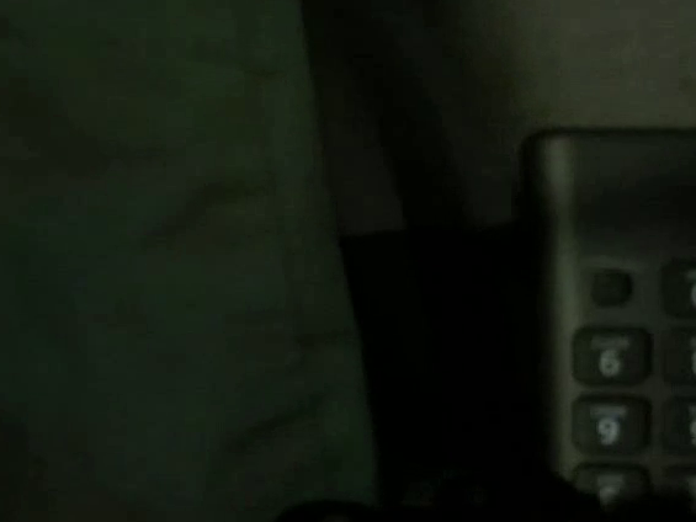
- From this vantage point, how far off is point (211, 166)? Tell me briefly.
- Point (211, 166) sits about 13.8cm away.
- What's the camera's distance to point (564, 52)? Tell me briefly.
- Its depth is about 14.1cm.
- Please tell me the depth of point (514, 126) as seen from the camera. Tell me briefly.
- Somewhere near 14.5cm.
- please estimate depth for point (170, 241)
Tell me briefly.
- 13.8cm, roughly.
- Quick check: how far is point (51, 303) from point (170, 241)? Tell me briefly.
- That's roughly 1.9cm.
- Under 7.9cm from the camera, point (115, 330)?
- No.
